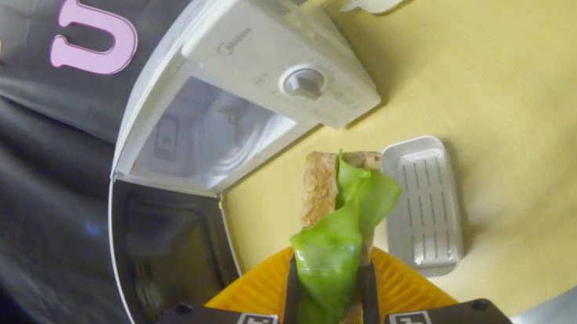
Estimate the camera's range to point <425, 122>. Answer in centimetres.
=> 26.3 centimetres.
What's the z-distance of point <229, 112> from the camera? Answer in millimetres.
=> 505 millimetres.
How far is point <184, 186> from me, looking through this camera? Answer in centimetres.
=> 46.6 centimetres.
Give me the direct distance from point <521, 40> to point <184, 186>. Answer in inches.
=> 23.9 inches.
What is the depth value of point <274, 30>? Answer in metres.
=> 0.175 metres.
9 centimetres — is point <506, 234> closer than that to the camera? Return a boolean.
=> False
